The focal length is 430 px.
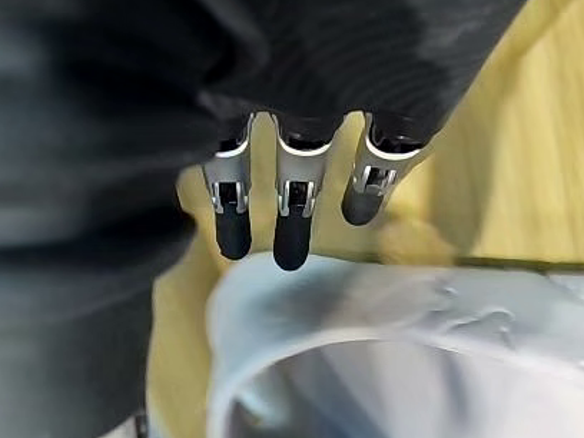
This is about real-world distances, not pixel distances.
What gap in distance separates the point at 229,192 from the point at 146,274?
3.80 inches

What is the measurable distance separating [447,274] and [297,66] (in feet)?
0.33

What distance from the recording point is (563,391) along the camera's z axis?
0.11 metres

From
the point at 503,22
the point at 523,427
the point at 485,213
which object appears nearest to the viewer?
the point at 503,22

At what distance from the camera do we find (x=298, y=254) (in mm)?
158

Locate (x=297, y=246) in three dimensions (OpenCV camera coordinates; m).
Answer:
(0.002, 0.010, 0.156)

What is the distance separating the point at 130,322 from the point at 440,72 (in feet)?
0.20

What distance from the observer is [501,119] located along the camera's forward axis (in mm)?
131

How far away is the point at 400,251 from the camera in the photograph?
16.9cm

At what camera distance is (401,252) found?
0.554 feet

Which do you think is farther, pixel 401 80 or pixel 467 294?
pixel 467 294

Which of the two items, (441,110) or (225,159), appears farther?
(225,159)

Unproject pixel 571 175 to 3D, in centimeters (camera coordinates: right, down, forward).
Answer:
(7.6, -1.1, 12.6)

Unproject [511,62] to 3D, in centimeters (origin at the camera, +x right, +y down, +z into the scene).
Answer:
(5.7, -4.0, 12.3)

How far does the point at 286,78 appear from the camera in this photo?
0.07m

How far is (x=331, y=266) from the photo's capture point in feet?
0.55

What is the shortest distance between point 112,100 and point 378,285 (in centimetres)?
11.9

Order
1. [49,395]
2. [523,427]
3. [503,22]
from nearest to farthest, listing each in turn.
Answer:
[49,395]
[503,22]
[523,427]

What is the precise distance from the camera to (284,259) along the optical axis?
16.1 centimetres

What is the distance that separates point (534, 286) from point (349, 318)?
54 millimetres

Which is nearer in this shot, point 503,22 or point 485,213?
point 503,22

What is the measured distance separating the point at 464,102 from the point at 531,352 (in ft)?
0.24

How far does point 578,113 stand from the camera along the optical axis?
11.9 cm
